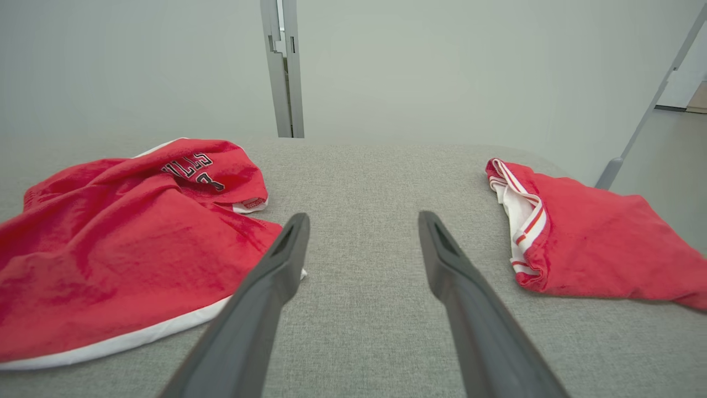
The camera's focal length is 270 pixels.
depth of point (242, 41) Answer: 26.1 in
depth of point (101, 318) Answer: 6.9 in
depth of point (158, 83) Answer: 28.3 in
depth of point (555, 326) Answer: 7.8 in
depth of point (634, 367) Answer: 7.0 in
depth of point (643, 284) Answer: 8.5 in
